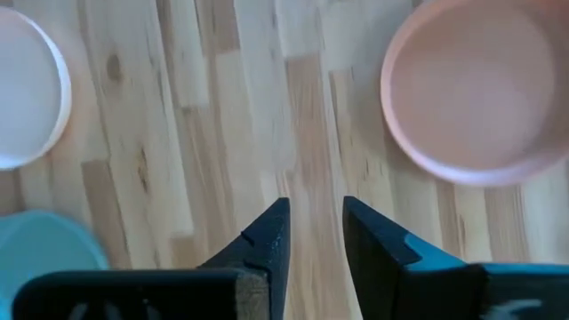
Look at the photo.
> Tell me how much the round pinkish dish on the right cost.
I can't tell its price from the photo.
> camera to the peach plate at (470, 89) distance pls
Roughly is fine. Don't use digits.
twenty-eight centimetres
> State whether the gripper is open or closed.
The gripper is open, with a gap between its fingers.
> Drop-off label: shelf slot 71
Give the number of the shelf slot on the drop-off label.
Slot 71
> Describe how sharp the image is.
Somewhat soft and blurry
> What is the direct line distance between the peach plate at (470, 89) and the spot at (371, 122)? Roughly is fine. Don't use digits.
ten centimetres
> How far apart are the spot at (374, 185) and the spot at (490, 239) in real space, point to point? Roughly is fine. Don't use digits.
thirteen centimetres
